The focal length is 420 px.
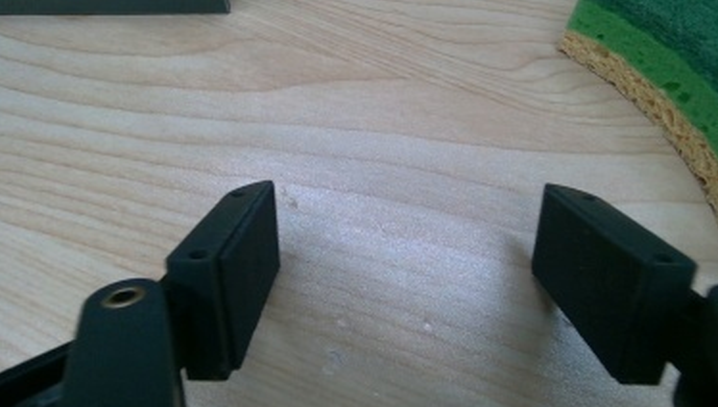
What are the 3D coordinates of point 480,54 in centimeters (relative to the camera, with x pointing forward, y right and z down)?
(13.9, 4.1, -5.0)

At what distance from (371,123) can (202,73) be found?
0.058 meters

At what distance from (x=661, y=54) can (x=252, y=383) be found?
13.8 centimetres

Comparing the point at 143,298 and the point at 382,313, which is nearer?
the point at 143,298

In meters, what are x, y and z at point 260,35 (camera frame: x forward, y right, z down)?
(0.145, -0.034, -0.058)

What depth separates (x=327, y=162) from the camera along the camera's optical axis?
0.120 meters

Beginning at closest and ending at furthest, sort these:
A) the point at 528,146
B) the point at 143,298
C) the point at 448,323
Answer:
the point at 143,298 < the point at 448,323 < the point at 528,146

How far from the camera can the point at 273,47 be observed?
142mm

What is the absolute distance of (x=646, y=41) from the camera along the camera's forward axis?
116 mm

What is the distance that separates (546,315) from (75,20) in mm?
180

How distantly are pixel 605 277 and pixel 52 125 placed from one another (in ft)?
0.496

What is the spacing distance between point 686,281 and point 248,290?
0.071 metres

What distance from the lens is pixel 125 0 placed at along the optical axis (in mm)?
144

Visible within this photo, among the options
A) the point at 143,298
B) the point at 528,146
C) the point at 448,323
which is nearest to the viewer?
the point at 143,298

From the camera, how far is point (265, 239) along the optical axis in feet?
0.277

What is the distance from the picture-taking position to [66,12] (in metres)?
0.149

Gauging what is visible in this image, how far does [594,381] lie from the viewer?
9.3cm

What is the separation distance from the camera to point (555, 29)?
0.145 m

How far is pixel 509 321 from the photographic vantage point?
0.100m

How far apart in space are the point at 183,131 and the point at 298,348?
0.073 meters

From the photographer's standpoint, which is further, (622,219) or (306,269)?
(306,269)

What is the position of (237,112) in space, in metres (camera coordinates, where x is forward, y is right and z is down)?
(0.129, -0.037, -0.028)
